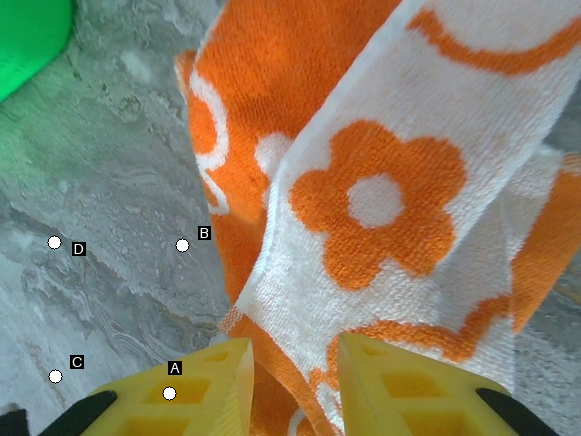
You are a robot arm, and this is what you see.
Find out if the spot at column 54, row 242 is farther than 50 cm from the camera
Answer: No.
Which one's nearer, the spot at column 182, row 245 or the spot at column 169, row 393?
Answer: The spot at column 169, row 393.
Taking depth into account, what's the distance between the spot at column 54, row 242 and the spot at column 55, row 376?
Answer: 11.3 cm.
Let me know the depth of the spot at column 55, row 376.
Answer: 29.0 cm.
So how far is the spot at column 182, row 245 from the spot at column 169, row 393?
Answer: 14.5 cm.
